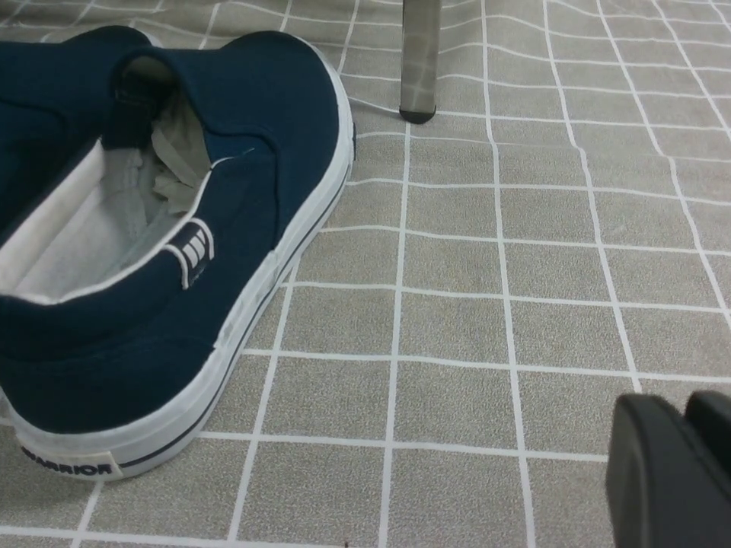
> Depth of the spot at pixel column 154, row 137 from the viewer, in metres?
around 0.273 m
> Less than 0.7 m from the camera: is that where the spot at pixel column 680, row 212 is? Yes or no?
yes
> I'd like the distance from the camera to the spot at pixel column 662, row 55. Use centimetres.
around 41.7 cm
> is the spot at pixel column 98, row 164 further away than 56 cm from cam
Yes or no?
no
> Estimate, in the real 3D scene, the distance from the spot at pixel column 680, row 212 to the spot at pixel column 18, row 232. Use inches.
around 10.4 in
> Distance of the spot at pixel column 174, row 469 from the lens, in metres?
around 0.217 m
